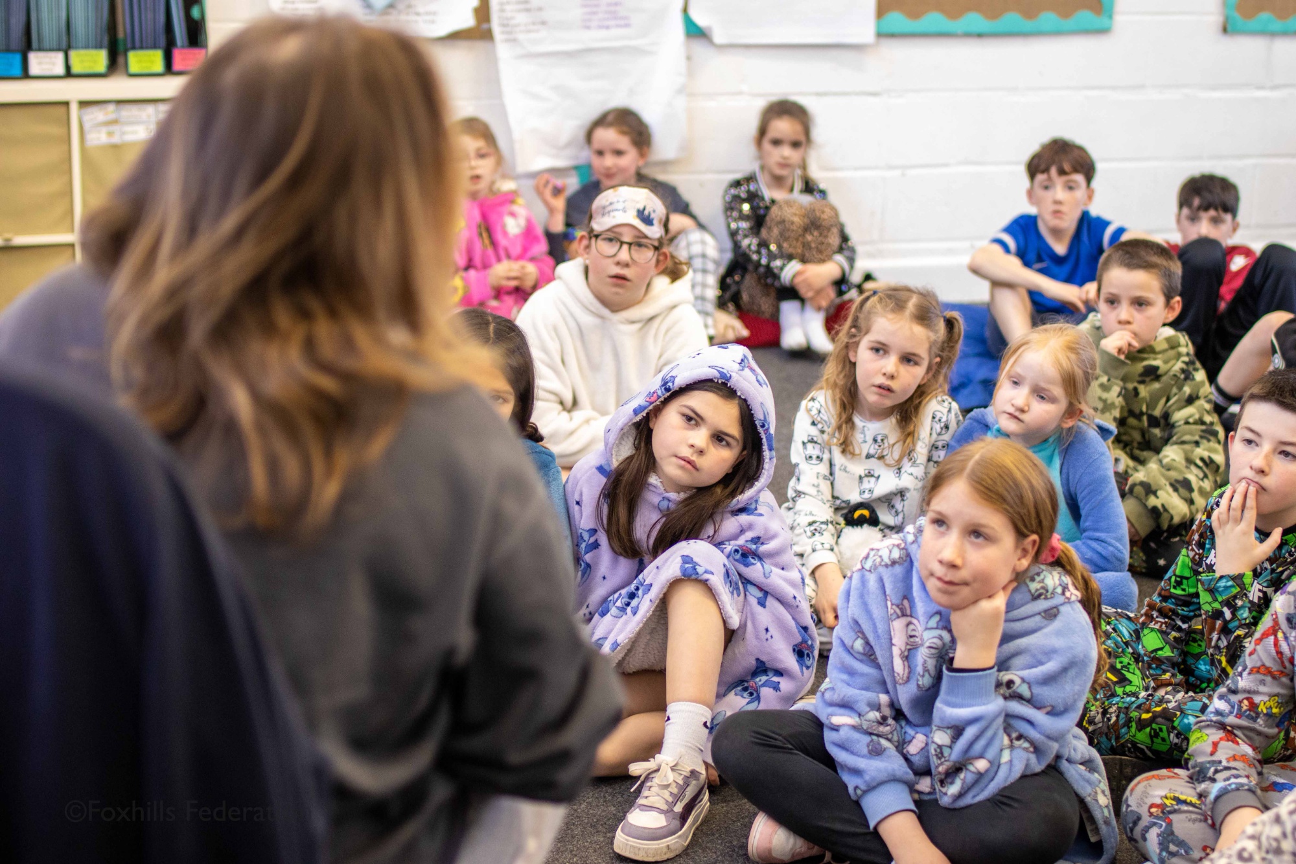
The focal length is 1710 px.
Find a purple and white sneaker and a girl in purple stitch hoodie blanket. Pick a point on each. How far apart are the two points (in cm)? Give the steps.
Purple and white sneaker: pixel (662, 811), depth ≈ 229.6 cm
Girl in purple stitch hoodie blanket: pixel (687, 583), depth ≈ 246.6 cm
Offset in the image plane ≈ 29.5 cm
Depth offset = 246.6 − 229.6 = 17.0 cm
Total distance = √(offset in the image plane² + depth offset²) = √(29.5² + 17.0²) = 34.0 cm
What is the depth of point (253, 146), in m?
1.493
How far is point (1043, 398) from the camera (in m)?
2.767
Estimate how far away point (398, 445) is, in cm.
149.8
